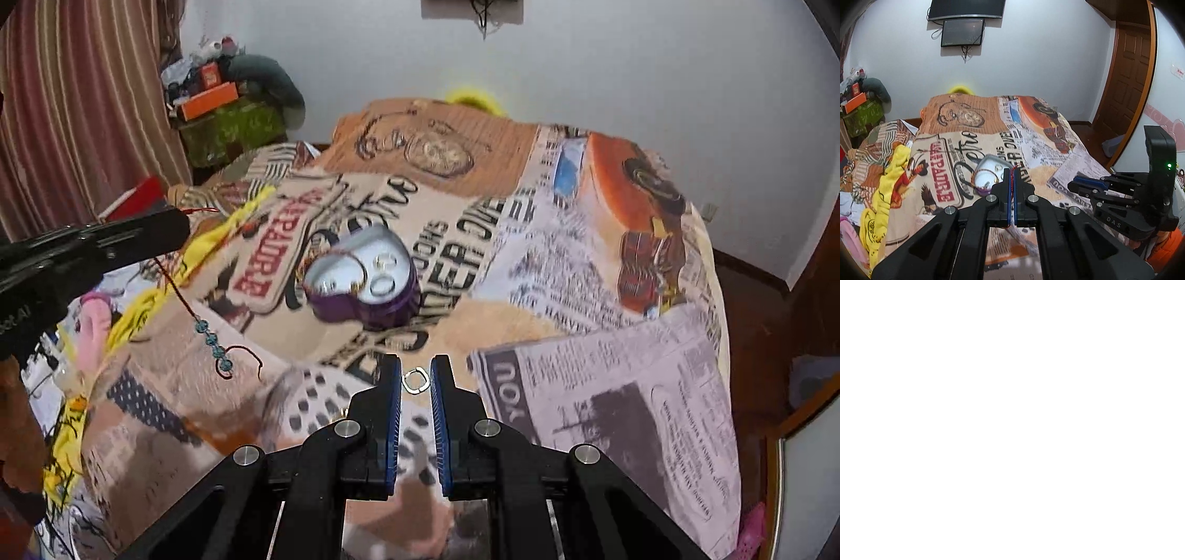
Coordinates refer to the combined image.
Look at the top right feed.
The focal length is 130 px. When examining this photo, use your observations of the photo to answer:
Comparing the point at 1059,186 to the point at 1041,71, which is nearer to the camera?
the point at 1059,186

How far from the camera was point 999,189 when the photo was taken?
93 mm

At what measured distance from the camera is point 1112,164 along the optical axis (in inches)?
41.88

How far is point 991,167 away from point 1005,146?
11.5cm

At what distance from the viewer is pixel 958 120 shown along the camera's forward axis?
1.785 feet

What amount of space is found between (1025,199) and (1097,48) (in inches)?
87.30

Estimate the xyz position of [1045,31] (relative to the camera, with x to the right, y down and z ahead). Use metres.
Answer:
(0.375, -1.208, 1.093)

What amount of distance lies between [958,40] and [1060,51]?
3.769 feet

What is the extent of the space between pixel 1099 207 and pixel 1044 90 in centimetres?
162.8

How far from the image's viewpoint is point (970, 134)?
460mm

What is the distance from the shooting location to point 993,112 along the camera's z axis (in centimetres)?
71.2

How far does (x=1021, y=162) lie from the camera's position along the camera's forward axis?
1.225ft

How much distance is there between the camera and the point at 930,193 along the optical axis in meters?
0.23

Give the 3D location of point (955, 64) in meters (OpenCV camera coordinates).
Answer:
(-0.573, -0.754, 1.089)

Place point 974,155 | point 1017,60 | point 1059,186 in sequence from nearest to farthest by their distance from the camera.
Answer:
point 1059,186 → point 974,155 → point 1017,60

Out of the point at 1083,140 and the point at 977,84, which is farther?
the point at 1083,140

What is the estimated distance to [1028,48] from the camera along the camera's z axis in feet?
3.90
